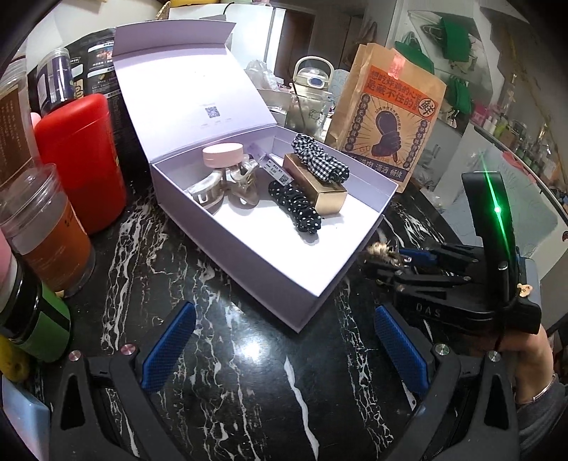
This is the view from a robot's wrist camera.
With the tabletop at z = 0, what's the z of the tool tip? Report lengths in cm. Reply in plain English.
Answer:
The fingertips are 5.4 cm off the tabletop.
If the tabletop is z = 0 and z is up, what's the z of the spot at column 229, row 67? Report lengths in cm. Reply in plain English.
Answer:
The spot at column 229, row 67 is 15.3 cm above the tabletop.
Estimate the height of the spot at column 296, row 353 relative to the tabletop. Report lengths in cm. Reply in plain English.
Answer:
Relative to the tabletop, the height of the spot at column 296, row 353 is 0.0 cm.
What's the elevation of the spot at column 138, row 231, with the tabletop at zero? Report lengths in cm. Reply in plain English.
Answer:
Measured up from the tabletop, the spot at column 138, row 231 is at 0.0 cm.
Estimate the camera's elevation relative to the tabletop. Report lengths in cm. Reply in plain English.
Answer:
The camera is 17.2 cm above the tabletop.
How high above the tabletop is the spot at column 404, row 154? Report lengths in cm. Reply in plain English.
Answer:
Relative to the tabletop, the height of the spot at column 404, row 154 is 8.1 cm.
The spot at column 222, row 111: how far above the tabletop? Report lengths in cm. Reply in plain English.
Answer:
Measured up from the tabletop, the spot at column 222, row 111 is at 8.8 cm.
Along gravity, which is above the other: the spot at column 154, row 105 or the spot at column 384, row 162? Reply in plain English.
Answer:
Of the spot at column 154, row 105 and the spot at column 384, row 162, the spot at column 154, row 105 is higher.
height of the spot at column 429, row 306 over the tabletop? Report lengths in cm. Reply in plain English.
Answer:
Relative to the tabletop, the height of the spot at column 429, row 306 is 7.2 cm.
